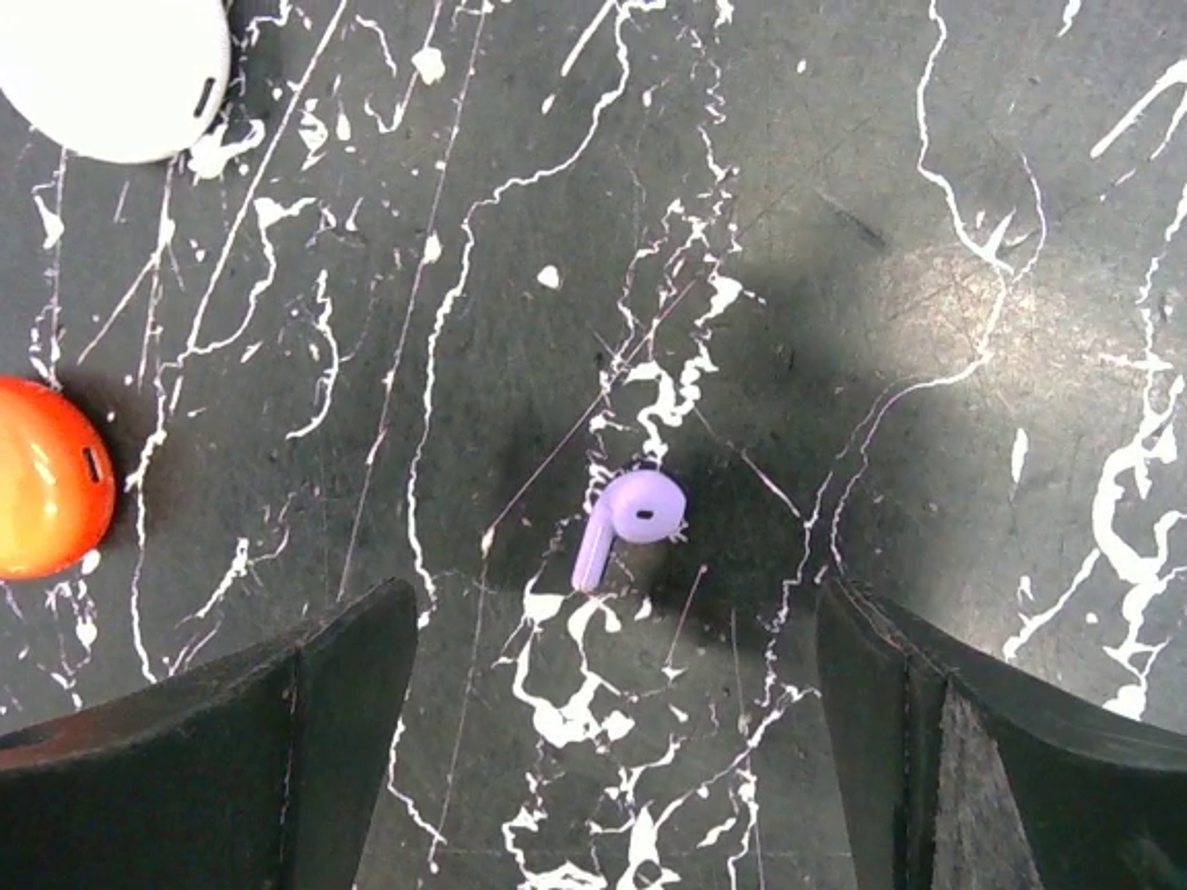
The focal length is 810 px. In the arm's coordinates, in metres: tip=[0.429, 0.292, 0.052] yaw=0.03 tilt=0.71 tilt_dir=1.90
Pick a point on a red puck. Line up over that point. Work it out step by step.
Red puck: pixel (40, 474)
Going straight down, the gripper lands at: (653, 547)
Offset right in the image ≈ -0.140 m
Offset up in the image ≈ 0.013 m
Image right, in the arm's axes = (cos(yaw), sin(yaw)) = (cos(0.03), sin(0.03)) = (1.000, 0.030)
Image up, in the arm's axes = (-sin(yaw), cos(yaw)) = (-0.030, 1.000)
Move = offset right * image right + offset up * image up = -0.140 * (1.000, 0.030) + 0.013 * (-0.030, 1.000) = (-0.140, 0.009) m
Goal = tip + move = (0.429, 0.292) + (-0.140, 0.009) = (0.289, 0.301) m
Distance to move = sqrt((-0.140)^2 + 0.009^2) = 0.140 m
Lined up before the move (within 0.02 m)? 0.140 >= 0.02, so no
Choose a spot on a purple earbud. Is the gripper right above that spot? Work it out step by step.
Purple earbud: pixel (627, 516)
Going straight down, the gripper lands at: (653, 547)
Offset right in the image ≈ -0.003 m
Offset up in the image ≈ 0.009 m
Image right, in the arm's axes = (cos(yaw), sin(yaw)) = (cos(0.03), sin(0.03)) = (1.000, 0.030)
Image up, in the arm's axes = (-sin(yaw), cos(yaw)) = (-0.030, 1.000)
Move = offset right * image right + offset up * image up = -0.003 * (1.000, 0.030) + 0.009 * (-0.030, 1.000) = (-0.003, 0.009) m
Goal = tip + move = (0.429, 0.292) + (-0.003, 0.009) = (0.426, 0.301) m
Distance to move = sqrt((-0.003)^2 + 0.009^2) = 0.009 m
Lined up (within 0.02 m)? 0.009 < 0.02, so yes
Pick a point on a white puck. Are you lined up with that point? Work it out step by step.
White puck: pixel (112, 62)
Going straight down, the gripper lands at: (653, 547)
Offset right in the image ≈ -0.105 m
Offset up in the image ≈ 0.098 m
Image right, in the arm's axes = (cos(yaw), sin(yaw)) = (cos(0.03), sin(0.03)) = (1.000, 0.030)
Image up, in the arm's axes = (-sin(yaw), cos(yaw)) = (-0.030, 1.000)
Move = offset right * image right + offset up * image up = -0.105 * (1.000, 0.030) + 0.098 * (-0.030, 1.000) = (-0.108, 0.095) m
Goal = tip + move = (0.429, 0.292) + (-0.108, 0.095) = (0.321, 0.387) m
Distance to move = sqrt((-0.108)^2 + 0.095^2) = 0.144 m
Lined up (within 0.02 m)? 0.144 >= 0.02, so no
